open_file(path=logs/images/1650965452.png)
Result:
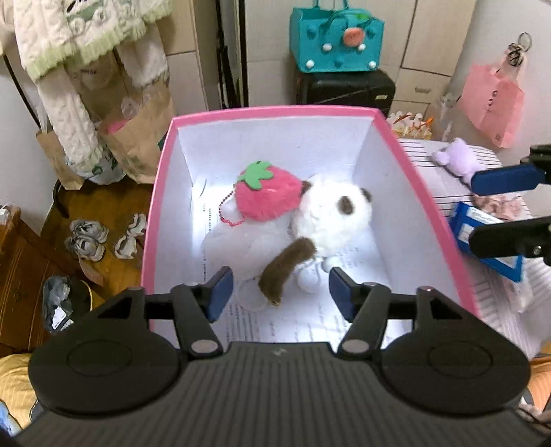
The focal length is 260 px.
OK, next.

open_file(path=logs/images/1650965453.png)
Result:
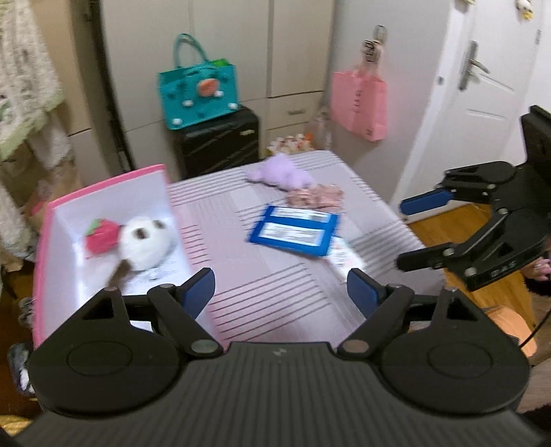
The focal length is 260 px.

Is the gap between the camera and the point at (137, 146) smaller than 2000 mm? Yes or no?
Yes
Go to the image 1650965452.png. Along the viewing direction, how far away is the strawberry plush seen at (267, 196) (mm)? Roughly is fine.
It's roughly 205 mm from the lens.
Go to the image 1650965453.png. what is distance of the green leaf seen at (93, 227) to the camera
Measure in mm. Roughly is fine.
The green leaf seen at (93, 227) sits about 290 mm away.
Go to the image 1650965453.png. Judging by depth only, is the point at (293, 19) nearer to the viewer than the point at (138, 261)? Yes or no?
No
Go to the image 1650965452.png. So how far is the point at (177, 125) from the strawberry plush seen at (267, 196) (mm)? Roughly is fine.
They're about 109 mm apart.
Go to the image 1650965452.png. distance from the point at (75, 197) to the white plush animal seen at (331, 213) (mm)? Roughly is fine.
approx 1437 mm
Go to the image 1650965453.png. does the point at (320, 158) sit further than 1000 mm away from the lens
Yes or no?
No
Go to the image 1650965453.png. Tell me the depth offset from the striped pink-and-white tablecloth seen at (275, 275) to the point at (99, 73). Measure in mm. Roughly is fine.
525 mm behind.
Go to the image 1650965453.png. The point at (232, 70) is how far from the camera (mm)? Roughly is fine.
Looks like 840 mm.
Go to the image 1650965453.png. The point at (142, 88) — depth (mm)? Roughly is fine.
Maybe 842 mm.
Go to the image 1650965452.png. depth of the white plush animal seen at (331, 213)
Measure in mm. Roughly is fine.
About 210 mm from the camera.
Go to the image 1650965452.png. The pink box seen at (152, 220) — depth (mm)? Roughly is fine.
153 mm or so.
